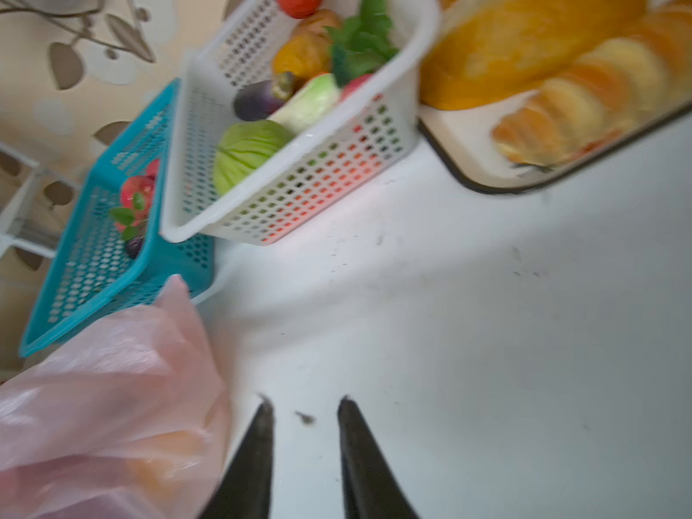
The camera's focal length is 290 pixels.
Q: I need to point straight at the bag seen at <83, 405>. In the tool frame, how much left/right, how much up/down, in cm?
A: The in-plane displacement from the gripper axis to the bag seen at <83, 405> amounts to 13.0 centimeters left and 6.4 centimeters down.
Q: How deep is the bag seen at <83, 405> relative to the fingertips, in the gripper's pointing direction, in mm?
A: The bag seen at <83, 405>: 54 millimeters.
